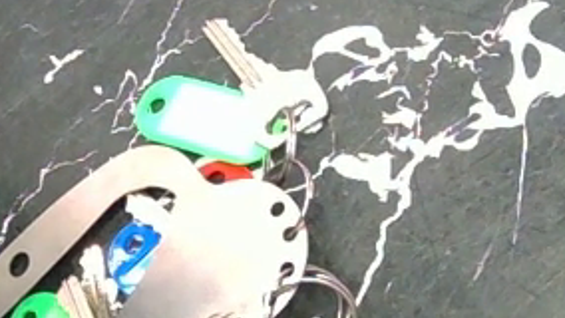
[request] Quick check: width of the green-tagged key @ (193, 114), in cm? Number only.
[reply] 2.2
